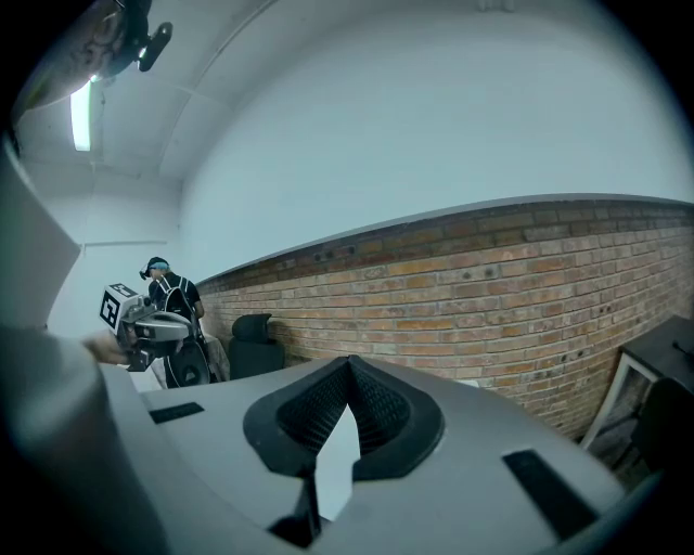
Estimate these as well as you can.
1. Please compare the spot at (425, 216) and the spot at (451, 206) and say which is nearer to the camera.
The spot at (451, 206)
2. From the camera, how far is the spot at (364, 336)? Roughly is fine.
Approx. 75 centimetres
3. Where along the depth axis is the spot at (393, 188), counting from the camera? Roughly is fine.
Approx. 49 centimetres
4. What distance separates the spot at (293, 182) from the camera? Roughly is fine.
Approx. 67 centimetres
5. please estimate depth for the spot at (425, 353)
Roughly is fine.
Approx. 63 centimetres
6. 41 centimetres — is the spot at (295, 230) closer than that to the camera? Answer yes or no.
No
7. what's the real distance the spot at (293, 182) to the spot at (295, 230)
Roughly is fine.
Approx. 23 centimetres
